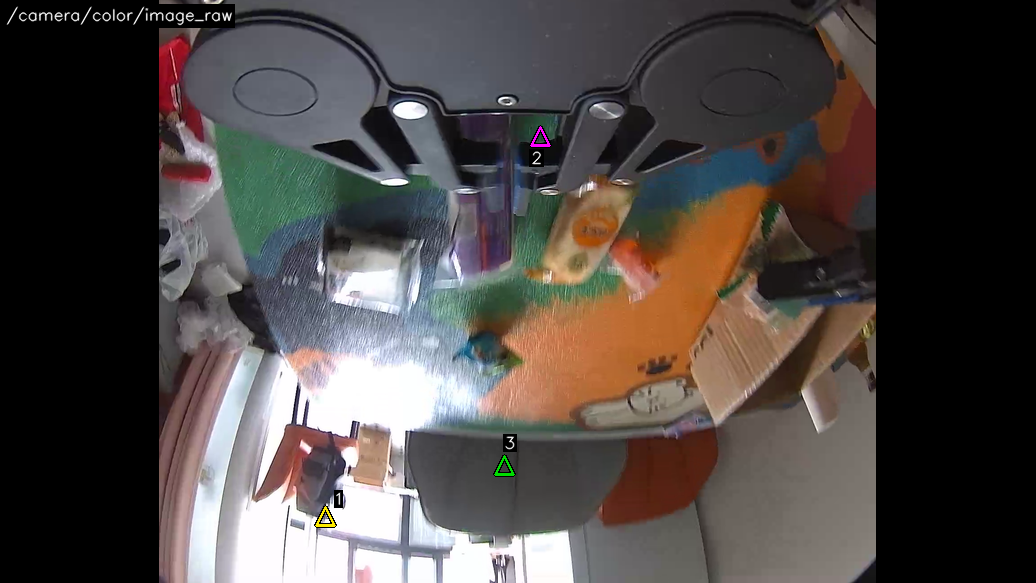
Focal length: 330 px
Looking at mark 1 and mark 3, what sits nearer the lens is mark 3.
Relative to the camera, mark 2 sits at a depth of 18.3cm.
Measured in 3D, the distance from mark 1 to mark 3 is 145.1cm.
